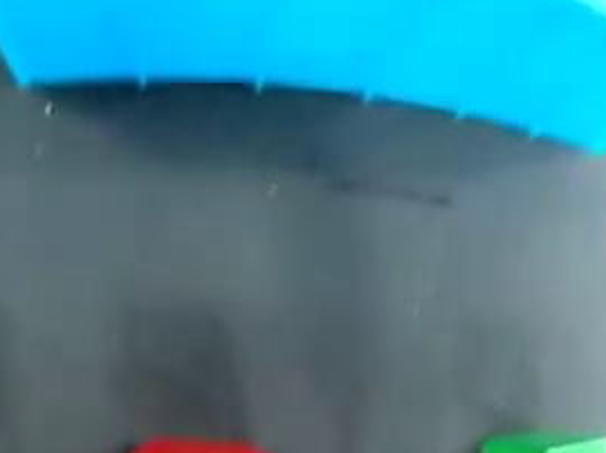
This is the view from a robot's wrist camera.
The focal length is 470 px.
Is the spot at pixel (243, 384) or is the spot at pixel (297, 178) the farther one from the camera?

The spot at pixel (297, 178), it's more distant.

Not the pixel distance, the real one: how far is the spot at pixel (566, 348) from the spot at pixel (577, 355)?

Roughly 0.3 inches in a straight line.

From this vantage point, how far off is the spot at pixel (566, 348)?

About 5.7 inches.

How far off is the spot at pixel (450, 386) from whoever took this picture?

Looks like 5.0 inches.

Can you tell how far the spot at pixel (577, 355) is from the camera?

Approximately 5.7 inches.

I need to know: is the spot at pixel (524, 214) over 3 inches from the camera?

yes

